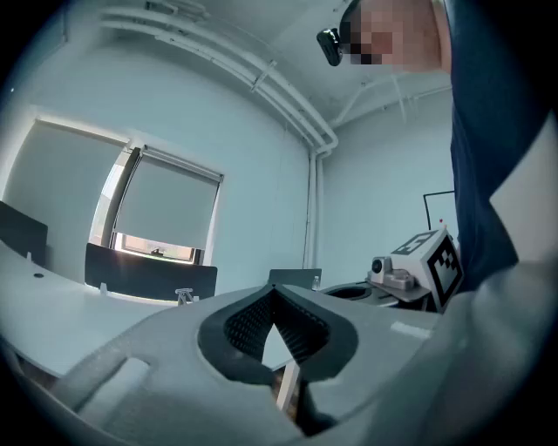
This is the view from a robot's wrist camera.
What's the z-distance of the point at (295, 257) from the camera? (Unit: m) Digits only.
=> 1.448
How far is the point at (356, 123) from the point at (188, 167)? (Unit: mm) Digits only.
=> 2436
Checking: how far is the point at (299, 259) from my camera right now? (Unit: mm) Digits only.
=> 1494
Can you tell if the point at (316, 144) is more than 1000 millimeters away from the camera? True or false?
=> true
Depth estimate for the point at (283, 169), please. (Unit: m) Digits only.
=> 1.483
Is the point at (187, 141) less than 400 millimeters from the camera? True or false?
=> false
